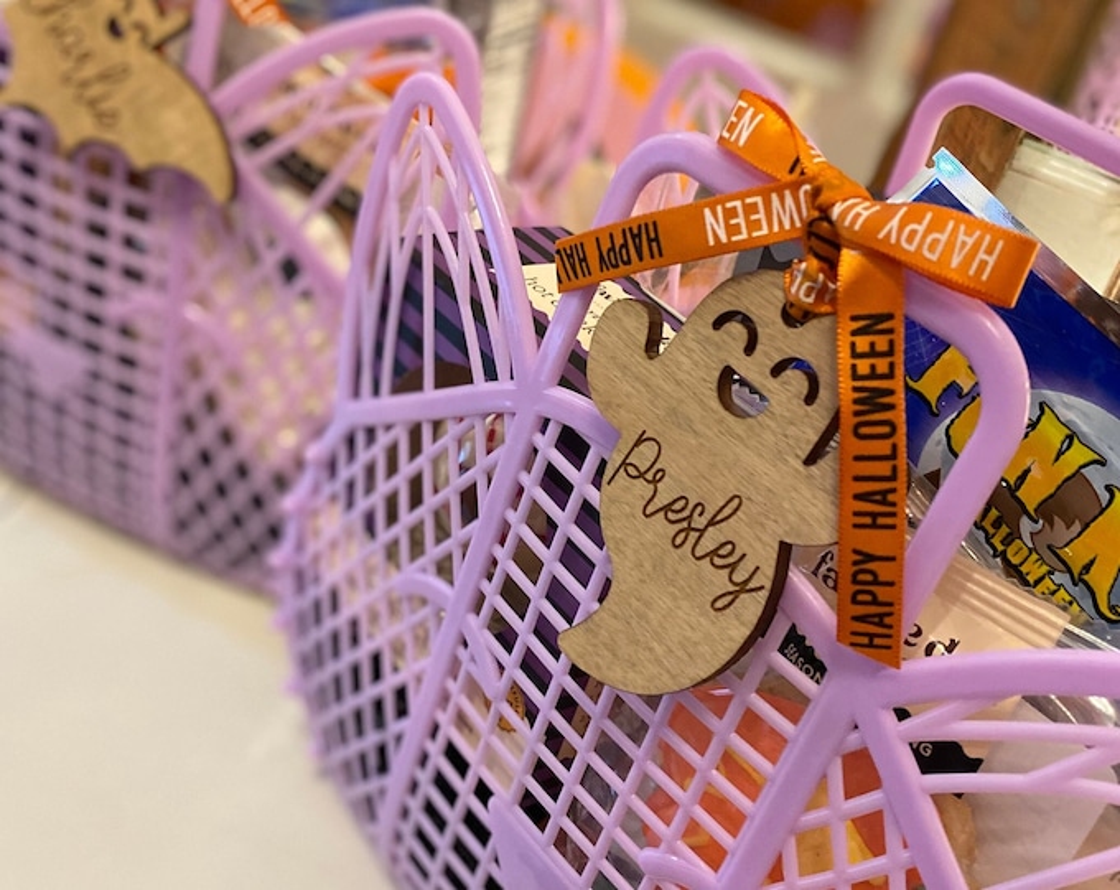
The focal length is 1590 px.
Q: How wide is the wooden ghost tag at (705,480), for grasping purposes? No need to be exact.
A: approx. 46 mm
Q: How wide is the orange ribbon at (858,304), for grasping purposes? No need to be exact.
A: approx. 88 mm
Q: What's the end-to-end length of the wooden ghost tag at (705,480)? No need to be exact.
A: approx. 85 mm
